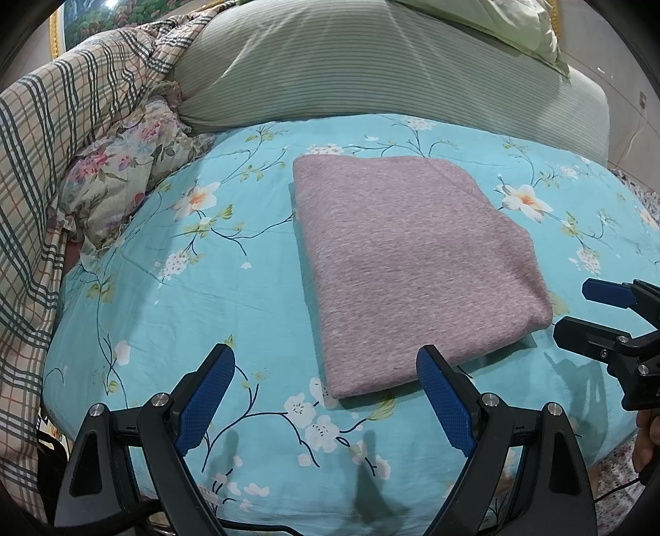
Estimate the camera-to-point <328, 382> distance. ~0.175m
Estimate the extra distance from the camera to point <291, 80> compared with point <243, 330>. ~0.232m
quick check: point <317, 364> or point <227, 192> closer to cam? point <317, 364>
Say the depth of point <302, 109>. ~0.521m
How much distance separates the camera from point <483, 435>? ~0.052m
